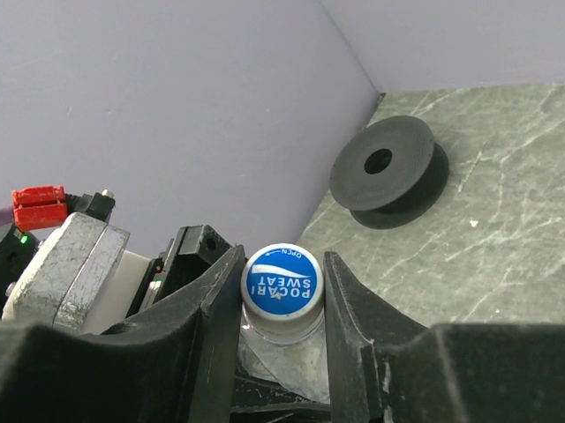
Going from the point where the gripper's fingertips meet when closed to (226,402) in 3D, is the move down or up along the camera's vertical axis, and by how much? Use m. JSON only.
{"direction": "down", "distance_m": 0.037}

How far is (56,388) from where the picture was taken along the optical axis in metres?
0.042

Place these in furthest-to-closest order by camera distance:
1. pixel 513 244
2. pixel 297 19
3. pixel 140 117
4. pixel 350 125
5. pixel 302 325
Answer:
pixel 350 125 → pixel 297 19 → pixel 140 117 → pixel 513 244 → pixel 302 325

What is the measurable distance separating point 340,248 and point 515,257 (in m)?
0.290

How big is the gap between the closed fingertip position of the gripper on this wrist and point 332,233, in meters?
0.588

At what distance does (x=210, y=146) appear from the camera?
67.6 cm

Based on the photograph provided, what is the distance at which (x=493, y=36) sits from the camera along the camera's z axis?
1.929 ft

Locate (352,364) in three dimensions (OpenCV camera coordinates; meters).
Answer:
(0.012, 0.025, 0.063)

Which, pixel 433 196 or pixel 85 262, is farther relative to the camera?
pixel 433 196

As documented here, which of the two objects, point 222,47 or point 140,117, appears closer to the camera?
point 140,117

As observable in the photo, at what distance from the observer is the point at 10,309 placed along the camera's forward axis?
0.438 feet

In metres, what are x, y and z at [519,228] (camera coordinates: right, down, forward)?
(0.320, 0.023, 0.501)

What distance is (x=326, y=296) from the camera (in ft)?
0.412

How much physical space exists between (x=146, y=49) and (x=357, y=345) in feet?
2.085

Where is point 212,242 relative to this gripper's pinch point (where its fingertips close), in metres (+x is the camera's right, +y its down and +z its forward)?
(-0.039, -0.001, 0.063)

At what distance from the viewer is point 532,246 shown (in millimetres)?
478

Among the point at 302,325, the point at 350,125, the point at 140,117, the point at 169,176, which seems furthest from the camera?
the point at 350,125

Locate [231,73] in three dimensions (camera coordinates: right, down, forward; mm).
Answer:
(-89, -242, 675)

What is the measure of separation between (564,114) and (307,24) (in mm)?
475

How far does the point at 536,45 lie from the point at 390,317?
2.160ft

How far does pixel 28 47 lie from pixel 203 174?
0.297 meters

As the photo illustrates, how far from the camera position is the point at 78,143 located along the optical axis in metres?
0.565

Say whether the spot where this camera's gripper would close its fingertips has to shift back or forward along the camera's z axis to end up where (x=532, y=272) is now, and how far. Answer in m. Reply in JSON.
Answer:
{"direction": "forward", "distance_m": 0.312}

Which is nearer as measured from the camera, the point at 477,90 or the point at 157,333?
the point at 157,333

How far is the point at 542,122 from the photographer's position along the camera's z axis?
22.03 inches

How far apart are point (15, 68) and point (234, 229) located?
0.404 meters

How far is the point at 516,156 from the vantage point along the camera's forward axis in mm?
559
